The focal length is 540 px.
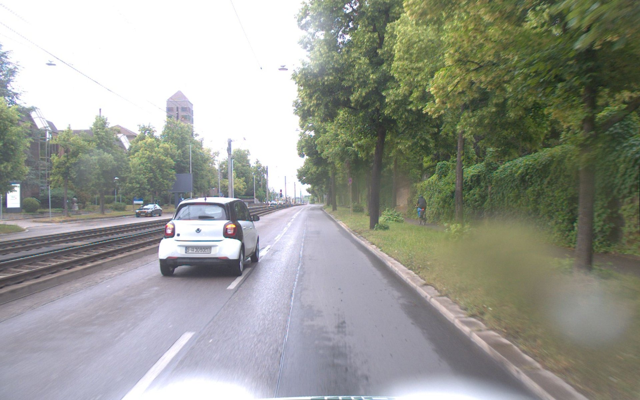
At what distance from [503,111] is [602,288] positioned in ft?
28.2

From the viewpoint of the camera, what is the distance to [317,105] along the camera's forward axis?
812 inches

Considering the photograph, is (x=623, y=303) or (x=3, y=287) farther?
(x=3, y=287)

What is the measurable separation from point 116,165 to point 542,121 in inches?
1769

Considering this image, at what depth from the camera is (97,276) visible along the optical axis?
1065 centimetres

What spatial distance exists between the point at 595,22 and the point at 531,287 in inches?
160

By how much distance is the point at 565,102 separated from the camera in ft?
31.6

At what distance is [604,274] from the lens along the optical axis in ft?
28.0

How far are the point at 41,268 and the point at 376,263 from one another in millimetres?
8006

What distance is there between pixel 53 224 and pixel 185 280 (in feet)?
129

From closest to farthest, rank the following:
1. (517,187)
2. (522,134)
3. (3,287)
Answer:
(3,287), (522,134), (517,187)

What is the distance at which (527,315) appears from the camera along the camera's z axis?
239 inches

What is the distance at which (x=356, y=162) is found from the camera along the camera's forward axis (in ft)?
131

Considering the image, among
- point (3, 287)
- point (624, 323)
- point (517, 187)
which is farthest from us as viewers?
point (517, 187)

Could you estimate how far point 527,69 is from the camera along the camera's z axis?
8518mm

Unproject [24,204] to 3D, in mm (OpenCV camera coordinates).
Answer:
(-28559, 719, 51109)

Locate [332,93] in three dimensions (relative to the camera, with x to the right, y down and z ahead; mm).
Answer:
(290, -3984, 21893)

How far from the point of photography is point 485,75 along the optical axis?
1074cm

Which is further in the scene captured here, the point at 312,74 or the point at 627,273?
the point at 312,74

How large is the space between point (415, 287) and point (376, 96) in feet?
37.5

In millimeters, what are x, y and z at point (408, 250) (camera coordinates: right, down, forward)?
(2083, 1270, 13411)

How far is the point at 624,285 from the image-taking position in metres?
7.51
